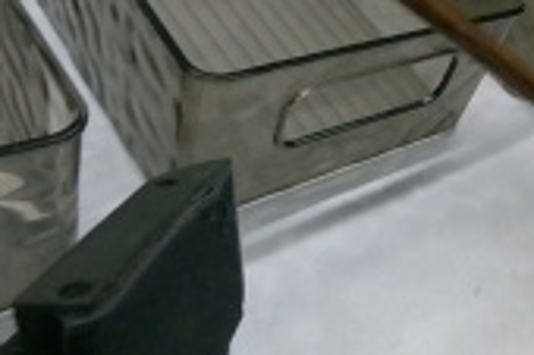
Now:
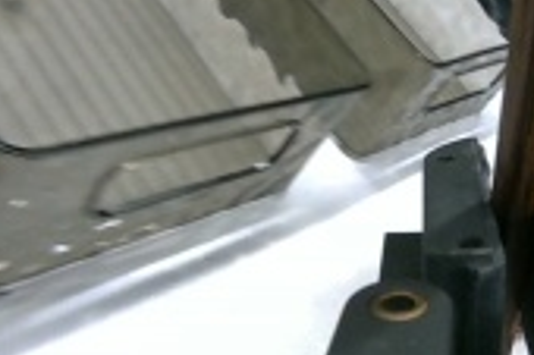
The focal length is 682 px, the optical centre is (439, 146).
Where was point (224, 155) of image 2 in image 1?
[389, 89]
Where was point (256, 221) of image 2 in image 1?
[428, 157]
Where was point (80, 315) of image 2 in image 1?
[280, 238]
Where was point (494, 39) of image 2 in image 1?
out of view
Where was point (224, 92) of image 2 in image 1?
hidden
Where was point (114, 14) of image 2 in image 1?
out of view
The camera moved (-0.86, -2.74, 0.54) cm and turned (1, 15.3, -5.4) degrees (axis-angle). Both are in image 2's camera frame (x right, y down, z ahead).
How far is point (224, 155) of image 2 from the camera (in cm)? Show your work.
Same point in image 1: (389, 89)
Lens distortion: small
Corrected for the turn = (389, 89) rotated by (-1, -15.3, 5.4) degrees = (204, 84)
Parallax in y = 84 - 155 = -71 px
Pixels from centre = 84 - 146 = -62 px
Depth = (focal length * move down - pixels from centre * move ahead) / parallax = (682 * (-2.74) - (-62) * 0.54) / (-71) = (-1868.68 - (-33.48)) / (-71) = -1835.2 / (-71) = 25.8 cm
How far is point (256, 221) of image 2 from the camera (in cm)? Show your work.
Same point in image 1: (428, 157)
Lens distortion: small
Corrected for the turn = (428, 157) rotated by (-1, -15.3, 5.4) degrees = (239, 160)
Parallax in y = 160 - 221 = -61 px
Pixels from centre = 160 - 146 = 14 px
Depth = (focal length * move down - pixels from centre * move ahead) / parallax = (682 * (-2.74) - 14 * 0.54) / (-61) = (-1868.68 - 7.56) / (-61) = -1876.24 / (-61) = 30.8 cm
